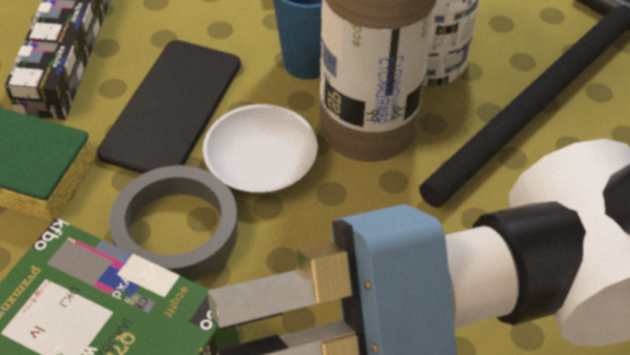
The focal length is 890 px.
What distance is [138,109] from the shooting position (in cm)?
80.0

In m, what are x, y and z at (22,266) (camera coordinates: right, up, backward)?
(-0.206, -0.062, -0.635)

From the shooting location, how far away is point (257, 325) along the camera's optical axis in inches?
26.67

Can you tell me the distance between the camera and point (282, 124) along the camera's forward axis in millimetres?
787

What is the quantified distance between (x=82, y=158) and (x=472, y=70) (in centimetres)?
36.8

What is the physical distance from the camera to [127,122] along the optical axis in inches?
31.09

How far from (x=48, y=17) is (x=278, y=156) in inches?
10.01

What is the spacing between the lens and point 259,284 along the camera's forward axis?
451 mm

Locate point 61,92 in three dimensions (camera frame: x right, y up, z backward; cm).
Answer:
(-22.0, 7.4, -78.2)

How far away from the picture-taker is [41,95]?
777 millimetres

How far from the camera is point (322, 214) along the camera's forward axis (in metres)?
0.74

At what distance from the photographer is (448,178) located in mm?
734

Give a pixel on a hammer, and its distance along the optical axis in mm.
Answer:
(552,83), 803 mm

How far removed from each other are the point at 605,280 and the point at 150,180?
394 mm

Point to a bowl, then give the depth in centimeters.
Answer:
[260, 148], 77.9 centimeters
